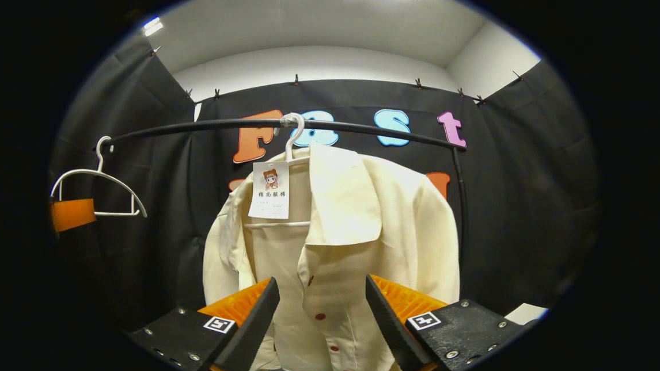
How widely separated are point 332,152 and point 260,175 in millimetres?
119

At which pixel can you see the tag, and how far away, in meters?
(269, 191), 0.264 meters

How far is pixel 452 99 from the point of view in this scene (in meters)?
1.03

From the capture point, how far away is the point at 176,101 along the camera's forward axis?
74.2 centimetres

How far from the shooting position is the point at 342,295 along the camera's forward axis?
0.677ft

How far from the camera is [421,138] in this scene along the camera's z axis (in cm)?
37.9

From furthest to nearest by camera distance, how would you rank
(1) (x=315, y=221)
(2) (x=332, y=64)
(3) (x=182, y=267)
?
(2) (x=332, y=64) > (3) (x=182, y=267) > (1) (x=315, y=221)

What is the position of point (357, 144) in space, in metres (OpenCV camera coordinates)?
(0.147, -0.246, 0.935)

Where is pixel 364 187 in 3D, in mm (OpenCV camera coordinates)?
(39, 3, 206)

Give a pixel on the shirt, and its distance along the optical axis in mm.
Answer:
(351, 240), 182 mm

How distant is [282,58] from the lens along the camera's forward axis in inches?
51.61

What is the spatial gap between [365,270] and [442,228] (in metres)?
0.11

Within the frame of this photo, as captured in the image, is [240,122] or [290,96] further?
[290,96]

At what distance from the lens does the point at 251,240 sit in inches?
11.11

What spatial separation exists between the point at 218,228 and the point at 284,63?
5.545 ft

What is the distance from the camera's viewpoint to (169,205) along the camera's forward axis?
2.323 ft

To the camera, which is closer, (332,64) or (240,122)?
(240,122)

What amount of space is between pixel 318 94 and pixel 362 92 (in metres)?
0.28

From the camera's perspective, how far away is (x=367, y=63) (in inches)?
59.87
